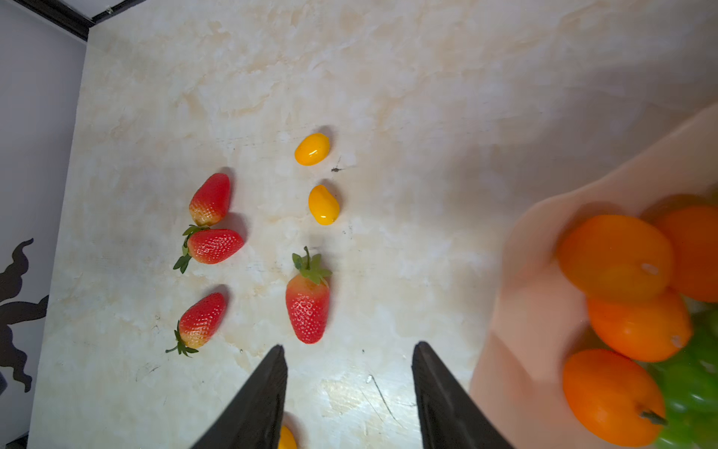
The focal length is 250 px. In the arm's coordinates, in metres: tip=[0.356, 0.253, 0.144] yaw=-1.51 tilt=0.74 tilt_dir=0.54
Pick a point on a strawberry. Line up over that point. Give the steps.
Strawberry: at (307, 287)
Where the gripper would land: (411, 309)
Offset right in the picture ≈ -0.083 m
Offset up in the picture ≈ 0.016 m
Picture right, in the arm's axes = (cos(yaw), sin(yaw)) = (cos(-1.51), sin(-1.51)) = (0.061, -0.998)
Picture up, in the arm's axes = (-sin(yaw), cos(yaw)) = (0.998, 0.061)
Move = offset right × picture right + offset up × picture up = -0.083 × (0.061, -0.998) + 0.016 × (0.998, 0.061) = (0.011, 0.084) m
New position = tip + move = (0.356, 0.253) + (0.011, 0.084) = (0.367, 0.337) m
Length of the move = √(0.011² + 0.084²) = 0.085 m
Already lined up (within 0.02 m)? 0.085 ≥ 0.02, so no
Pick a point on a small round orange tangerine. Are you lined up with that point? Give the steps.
Small round orange tangerine: at (614, 254)
Where the gripper would land: (411, 309)
Offset right in the picture ≈ 0.111 m
Offset up in the picture ≈ 0.038 m
Picture right, in the arm's axes = (cos(yaw), sin(yaw)) = (cos(-1.51), sin(-1.51)) = (0.061, -0.998)
Picture up, in the arm's axes = (-sin(yaw), cos(yaw)) = (0.998, 0.061)
Move = offset right × picture right + offset up × picture up = 0.111 × (0.061, -0.998) + 0.038 × (0.998, 0.061) = (0.045, -0.108) m
New position = tip + move = (0.356, 0.253) + (0.045, -0.108) = (0.401, 0.145) m
Length of the move = √(0.045² + (-0.108)²) = 0.117 m
Lined up (within 0.02 m)? 0.117 ≥ 0.02, so no
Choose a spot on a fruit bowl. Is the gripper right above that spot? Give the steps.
Fruit bowl: at (539, 320)
Where the gripper would land: (411, 309)
Offset right in the picture ≈ 0.084 m
Offset up in the picture ≈ 0.002 m
Picture right, in the arm's axes = (cos(yaw), sin(yaw)) = (cos(-1.51), sin(-1.51)) = (0.061, -0.998)
Picture up, in the arm's axes = (-sin(yaw), cos(yaw)) = (0.998, 0.061)
Move = offset right × picture right + offset up × picture up = 0.084 × (0.061, -0.998) + 0.002 × (0.998, 0.061) = (0.007, -0.084) m
New position = tip + move = (0.356, 0.253) + (0.007, -0.084) = (0.363, 0.169) m
Length of the move = √(0.007² + (-0.084)²) = 0.084 m
Lined up (within 0.02 m)? 0.084 ≥ 0.02, so no
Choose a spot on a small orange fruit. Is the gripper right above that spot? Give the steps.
Small orange fruit: at (611, 391)
Where the gripper would land: (411, 309)
Offset right in the picture ≈ 0.112 m
Offset up in the picture ≈ -0.028 m
Picture right, in the arm's axes = (cos(yaw), sin(yaw)) = (cos(-1.51), sin(-1.51)) = (0.061, -0.998)
Picture up, in the arm's axes = (-sin(yaw), cos(yaw)) = (0.998, 0.061)
Move = offset right × picture right + offset up × picture up = 0.112 × (0.061, -0.998) + (-0.028) × (0.998, 0.061) = (-0.021, -0.113) m
New position = tip + move = (0.356, 0.253) + (-0.021, -0.113) = (0.335, 0.140) m
Length of the move = √((-0.021)² + (-0.113)²) = 0.115 m
Lined up (within 0.02 m)? 0.115 ≥ 0.02, so no
